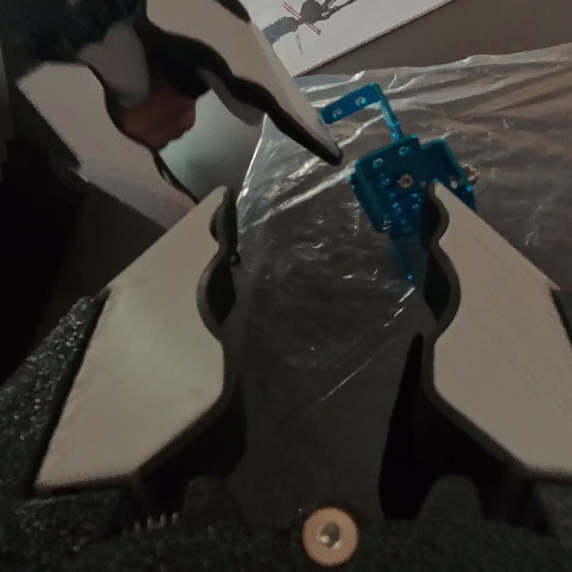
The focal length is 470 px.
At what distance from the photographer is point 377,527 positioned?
0.181ft

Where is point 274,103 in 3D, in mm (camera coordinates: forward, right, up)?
(174, -3, 71)

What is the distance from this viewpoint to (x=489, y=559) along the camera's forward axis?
2.01 inches

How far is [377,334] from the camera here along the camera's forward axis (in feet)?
0.632

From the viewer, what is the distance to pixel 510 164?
19.3cm

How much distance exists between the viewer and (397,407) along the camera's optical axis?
177mm

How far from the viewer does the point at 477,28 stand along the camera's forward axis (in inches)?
9.18

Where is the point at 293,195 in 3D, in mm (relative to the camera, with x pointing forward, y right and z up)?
(246, 6, 49)

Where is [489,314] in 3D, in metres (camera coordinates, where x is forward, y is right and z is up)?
(0.084, 0.038, -0.005)

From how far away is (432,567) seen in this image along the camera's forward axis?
51mm

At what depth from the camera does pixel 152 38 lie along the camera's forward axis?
0.186 meters

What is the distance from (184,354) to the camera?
0.083 meters
